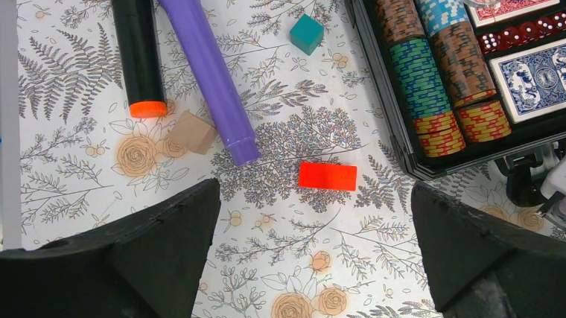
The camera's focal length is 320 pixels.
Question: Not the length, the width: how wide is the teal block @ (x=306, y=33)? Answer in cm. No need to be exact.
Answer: 3

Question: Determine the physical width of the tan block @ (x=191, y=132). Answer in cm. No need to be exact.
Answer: 4

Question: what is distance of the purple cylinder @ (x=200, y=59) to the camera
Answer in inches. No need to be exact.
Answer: 12

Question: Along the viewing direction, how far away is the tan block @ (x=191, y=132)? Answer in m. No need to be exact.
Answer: 0.30

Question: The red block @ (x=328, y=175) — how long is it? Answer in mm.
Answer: 55

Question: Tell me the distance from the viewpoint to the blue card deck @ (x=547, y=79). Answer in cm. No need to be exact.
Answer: 31

